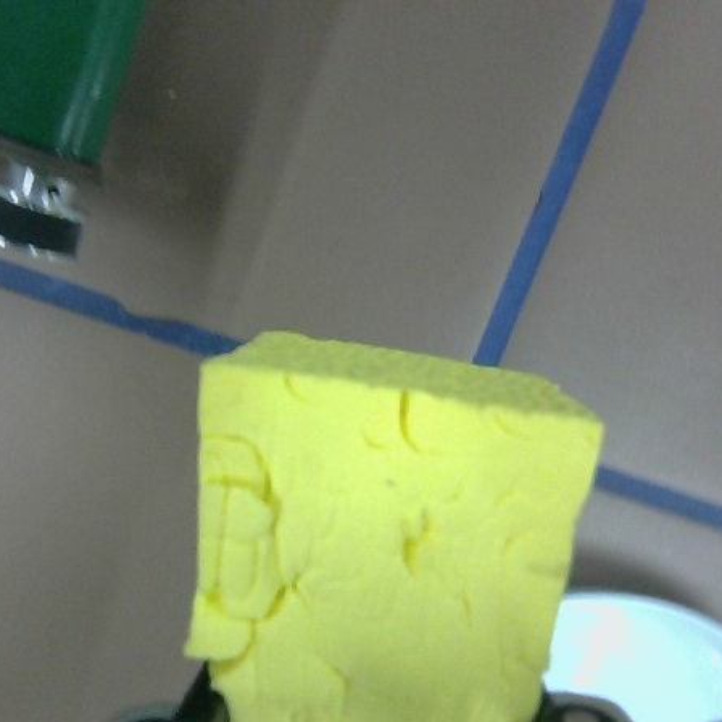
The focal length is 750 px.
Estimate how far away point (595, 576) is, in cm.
30.0
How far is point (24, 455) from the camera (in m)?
0.28
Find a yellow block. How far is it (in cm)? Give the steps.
Position in the image: (390, 495)
Endpoints: (199, 543), (566, 572)
Apparent size = √((566 − 199)² + (572 − 543)²) = 368 px
Physical size ≈ 5.5 cm
Distance from the camera = focal length × physical size ÷ apparent size = 750 × 5.5 ÷ 368 = 11.2 cm
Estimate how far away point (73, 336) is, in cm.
27.3
